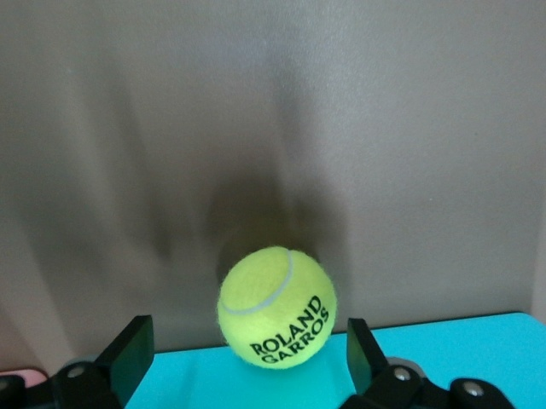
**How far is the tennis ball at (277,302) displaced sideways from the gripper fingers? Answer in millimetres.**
12 mm to the right

